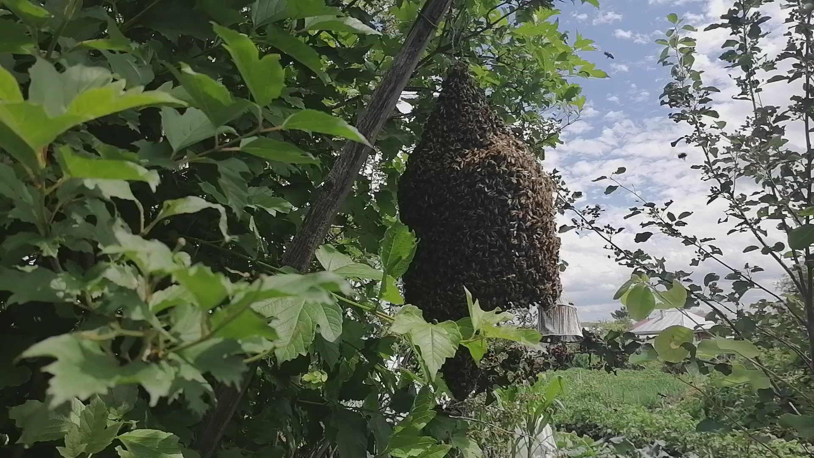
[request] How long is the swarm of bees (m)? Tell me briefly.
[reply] Approximately 0.549m.
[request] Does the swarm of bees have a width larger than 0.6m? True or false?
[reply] false
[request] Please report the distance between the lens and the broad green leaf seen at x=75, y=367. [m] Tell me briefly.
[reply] I'd say 0.416m.
